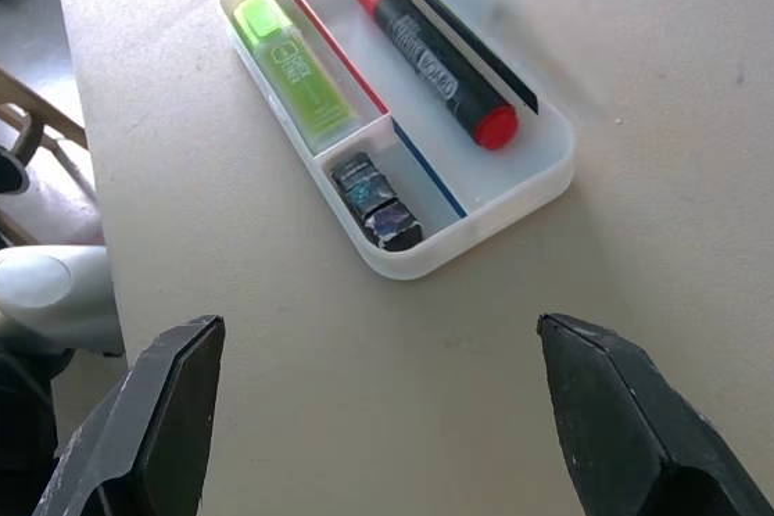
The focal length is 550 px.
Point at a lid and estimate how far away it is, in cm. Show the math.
Location: (260, 18)
Edges: (239, 28), (279, 6)
Size in the image = √((279 − 239)² + (28 − 6)²) = 46 px
Real size ≈ 2.3 cm
Distance from the camera = focal length × real size ÷ size in the image = 550 × 2.3 ÷ 46 = 27.5 cm
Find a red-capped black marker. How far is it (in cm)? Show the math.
Location: (476, 103)
Edges: (415, 70), (447, 41)
Size in the image = √((447 − 415)² + (70 − 41)²) = 43 px
Real size ≈ 1.7 cm
Distance from the camera = focal length × real size ÷ size in the image = 550 × 1.7 ÷ 43 = 21.7 cm
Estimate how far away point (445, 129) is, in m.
0.223
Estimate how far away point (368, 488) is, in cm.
17.9
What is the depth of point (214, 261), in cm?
23.7
